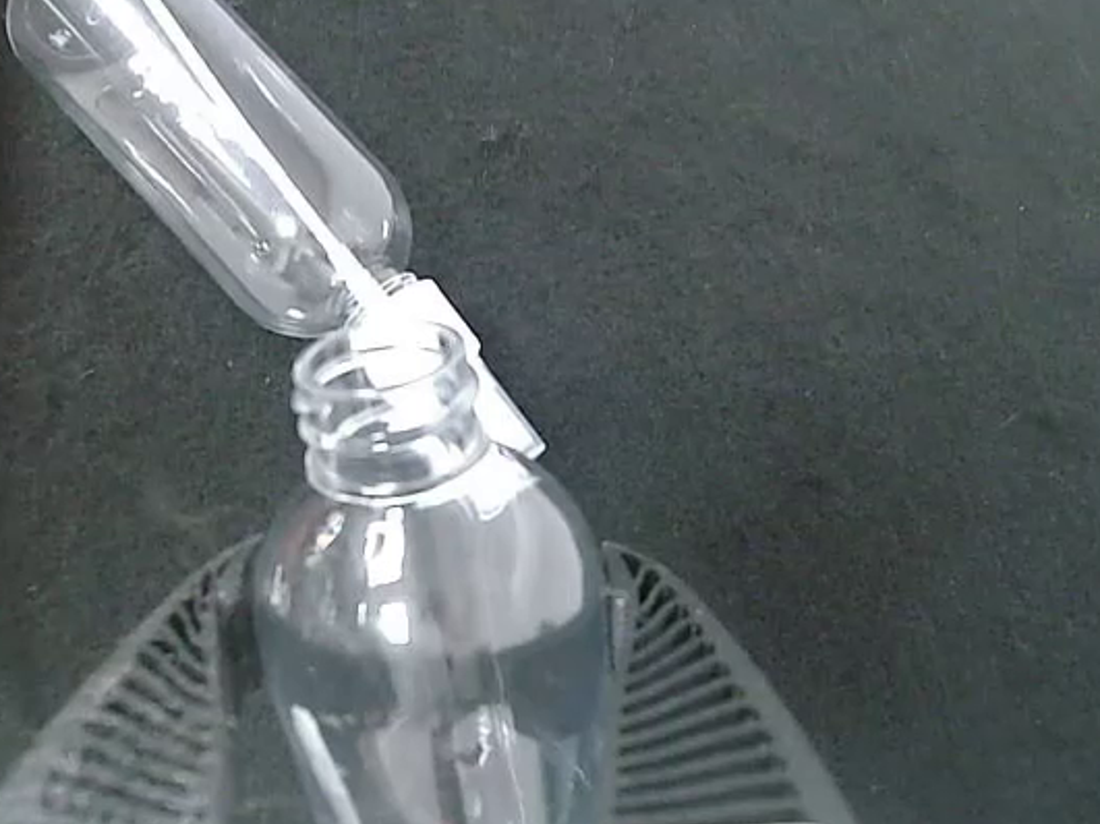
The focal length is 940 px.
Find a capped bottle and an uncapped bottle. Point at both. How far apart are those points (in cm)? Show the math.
Capped bottle: pixel (208, 129), depth ~ 19.0 cm
Uncapped bottle: pixel (427, 729), depth ~ 11.4 cm
Difference across the image ~ 10.8 cm
Depth difference = 19.0 - 11.4 = 7.6 cm
Distance = sqrt(difference across the image**2 + depth difference**2) = sqrt(10.8**2 + 7.6**2) = 13.2 cm
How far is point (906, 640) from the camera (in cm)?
18.9
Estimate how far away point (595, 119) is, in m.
0.231
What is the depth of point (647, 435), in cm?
20.0
